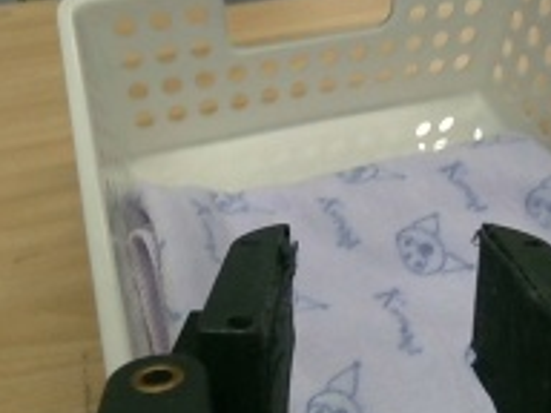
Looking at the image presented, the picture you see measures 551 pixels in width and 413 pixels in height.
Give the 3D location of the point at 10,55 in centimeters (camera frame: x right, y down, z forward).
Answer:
(-14.9, -8.5, 36.8)

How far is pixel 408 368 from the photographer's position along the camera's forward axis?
19.7 centimetres

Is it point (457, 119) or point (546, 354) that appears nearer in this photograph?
point (546, 354)

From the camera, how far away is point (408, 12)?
0.973ft

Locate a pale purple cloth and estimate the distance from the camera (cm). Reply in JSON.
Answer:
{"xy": [431, 328], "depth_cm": 20.9}

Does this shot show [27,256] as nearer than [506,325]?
No

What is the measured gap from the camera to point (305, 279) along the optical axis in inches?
8.89

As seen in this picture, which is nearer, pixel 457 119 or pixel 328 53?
pixel 328 53

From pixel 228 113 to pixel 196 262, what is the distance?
0.357ft

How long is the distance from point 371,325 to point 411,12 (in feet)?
0.53

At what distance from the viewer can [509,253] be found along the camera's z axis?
90 mm

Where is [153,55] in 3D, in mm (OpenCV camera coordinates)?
(-52, -64, 276)

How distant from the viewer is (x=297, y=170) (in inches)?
11.79

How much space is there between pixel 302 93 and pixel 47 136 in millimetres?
129

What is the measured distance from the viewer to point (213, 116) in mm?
304

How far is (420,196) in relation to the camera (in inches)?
9.79

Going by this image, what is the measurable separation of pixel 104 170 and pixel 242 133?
11.4cm

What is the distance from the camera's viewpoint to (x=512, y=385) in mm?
83
